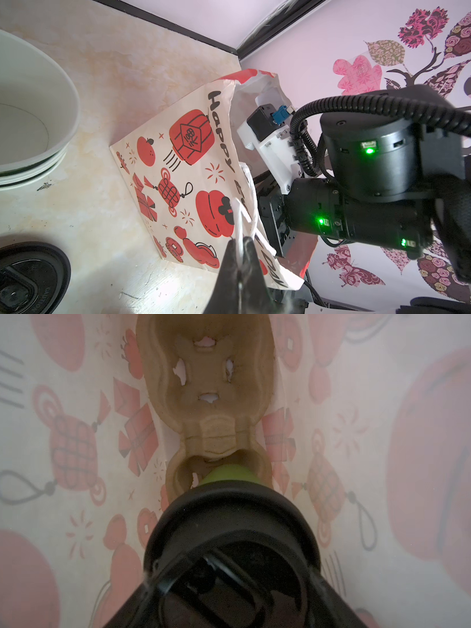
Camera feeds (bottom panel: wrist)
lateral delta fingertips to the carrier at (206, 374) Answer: left: 1.9 cm
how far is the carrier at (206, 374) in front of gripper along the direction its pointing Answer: 10.3 cm
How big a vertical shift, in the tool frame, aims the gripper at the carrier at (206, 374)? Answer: up: 7.7 cm
